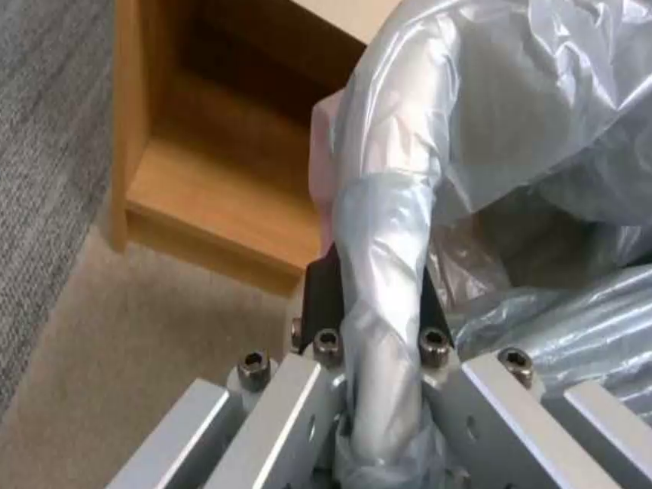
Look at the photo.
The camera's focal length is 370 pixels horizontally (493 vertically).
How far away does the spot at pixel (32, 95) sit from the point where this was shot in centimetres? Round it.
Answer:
46 cm
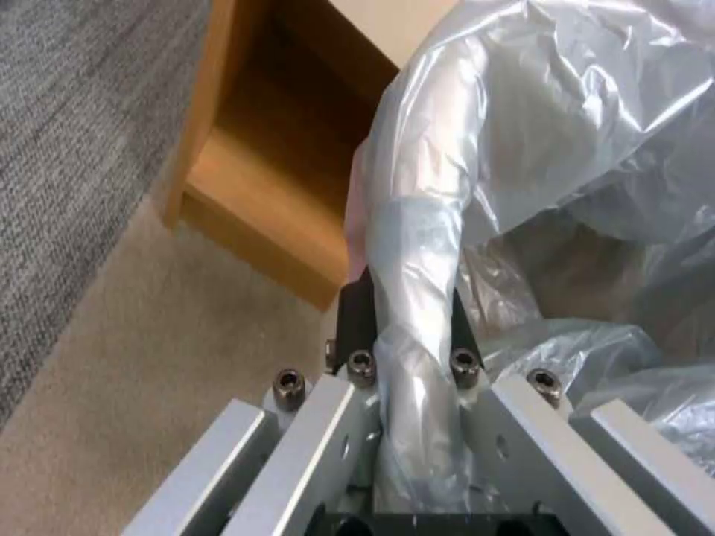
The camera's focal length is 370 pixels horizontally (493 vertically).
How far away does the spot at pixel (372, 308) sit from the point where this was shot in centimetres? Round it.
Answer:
12 cm
